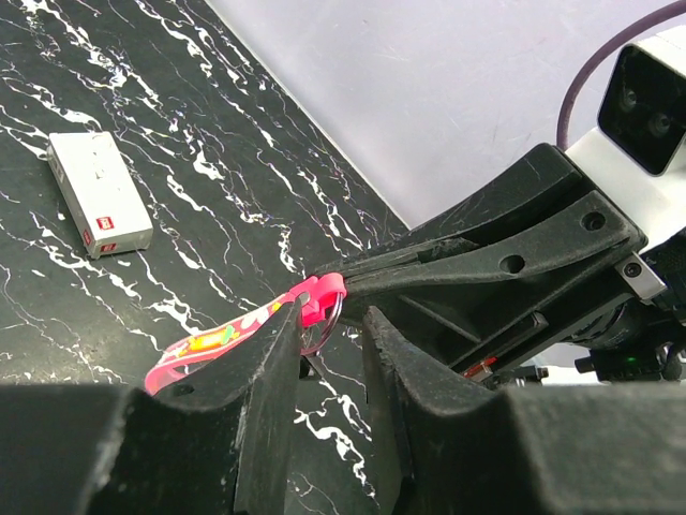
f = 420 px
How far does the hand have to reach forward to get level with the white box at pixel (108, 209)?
19.4 cm.
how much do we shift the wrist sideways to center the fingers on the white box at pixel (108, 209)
Left: 20.4 cm.
